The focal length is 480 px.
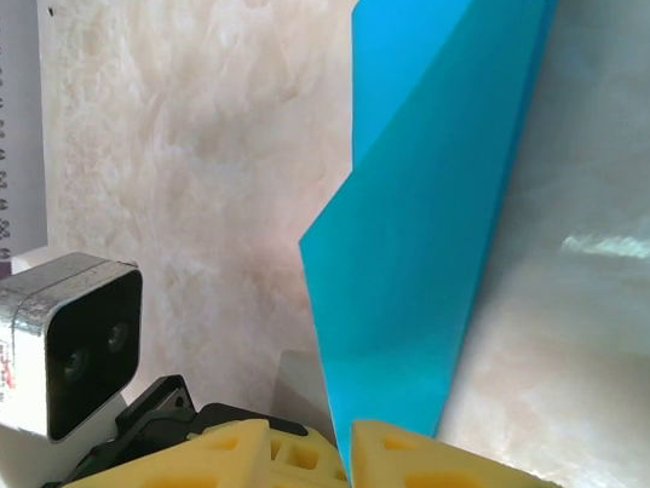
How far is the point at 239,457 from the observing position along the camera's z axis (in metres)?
0.07

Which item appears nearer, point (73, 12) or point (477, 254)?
point (477, 254)

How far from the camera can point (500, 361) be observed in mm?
121

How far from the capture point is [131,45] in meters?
0.31

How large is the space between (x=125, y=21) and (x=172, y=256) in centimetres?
16.6

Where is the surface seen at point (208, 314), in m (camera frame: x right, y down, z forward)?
(-0.059, 0.036, 0.239)

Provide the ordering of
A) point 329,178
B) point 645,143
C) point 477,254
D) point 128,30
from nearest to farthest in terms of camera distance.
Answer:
point 645,143 → point 477,254 → point 329,178 → point 128,30

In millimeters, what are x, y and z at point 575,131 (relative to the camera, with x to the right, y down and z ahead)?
(55, -25, 107)

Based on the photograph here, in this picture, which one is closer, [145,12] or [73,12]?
[145,12]

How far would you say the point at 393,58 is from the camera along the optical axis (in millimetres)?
135

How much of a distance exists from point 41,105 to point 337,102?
53.0 centimetres

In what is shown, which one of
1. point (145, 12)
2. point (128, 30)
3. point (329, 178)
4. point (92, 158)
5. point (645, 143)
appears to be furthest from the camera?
point (92, 158)

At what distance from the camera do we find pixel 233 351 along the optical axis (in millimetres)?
222

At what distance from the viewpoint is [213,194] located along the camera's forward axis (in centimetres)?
23.1

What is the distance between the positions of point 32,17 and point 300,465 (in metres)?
0.61

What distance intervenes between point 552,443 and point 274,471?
79 millimetres

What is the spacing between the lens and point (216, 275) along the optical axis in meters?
0.23

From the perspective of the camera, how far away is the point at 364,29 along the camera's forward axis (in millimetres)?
142

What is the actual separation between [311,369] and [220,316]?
7.0 cm

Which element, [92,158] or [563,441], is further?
[92,158]

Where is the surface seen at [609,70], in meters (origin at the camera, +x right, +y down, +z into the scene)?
(0.059, -0.036, 0.101)

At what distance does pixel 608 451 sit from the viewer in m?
0.10

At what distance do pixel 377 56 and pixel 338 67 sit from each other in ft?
0.08
